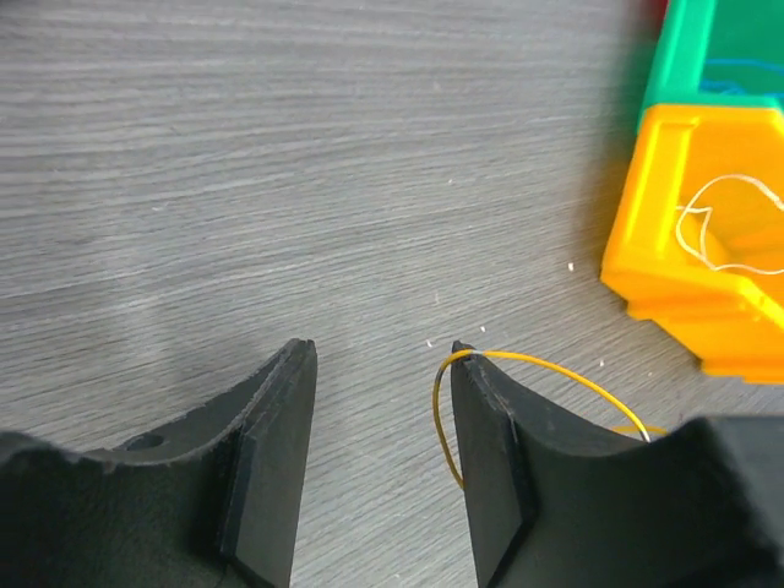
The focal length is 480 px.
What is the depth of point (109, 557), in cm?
4.6
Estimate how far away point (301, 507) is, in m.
0.190
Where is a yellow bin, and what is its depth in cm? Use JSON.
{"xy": [695, 248], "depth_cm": 35.1}
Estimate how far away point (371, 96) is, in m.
0.232
